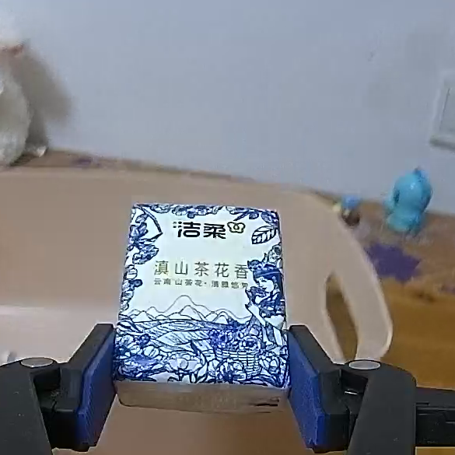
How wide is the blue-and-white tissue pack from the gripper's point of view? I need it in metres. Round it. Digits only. 0.04
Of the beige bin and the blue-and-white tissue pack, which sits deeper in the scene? beige bin
